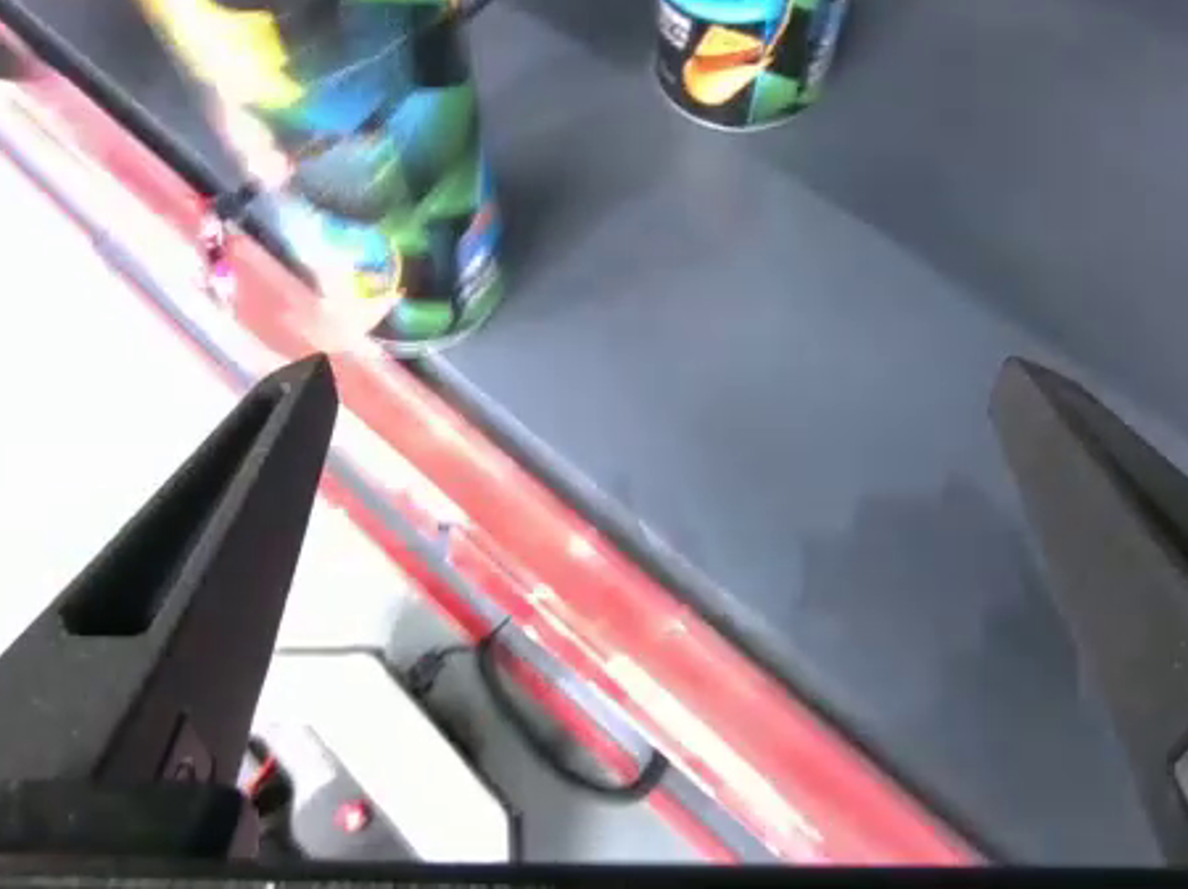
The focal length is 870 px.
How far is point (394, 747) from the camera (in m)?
0.938
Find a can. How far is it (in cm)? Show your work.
Position in the image: (751, 6)
Edge pixels: (658, 34), (838, 34)
Size in pixels = 838 - 658 = 180 px
Actual size ≈ 6.1 cm
Depth = focal length * actual size / size in pixels = 870 * 6.1 / 180 = 29.5 cm
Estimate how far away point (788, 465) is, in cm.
26.9
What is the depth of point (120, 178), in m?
0.338
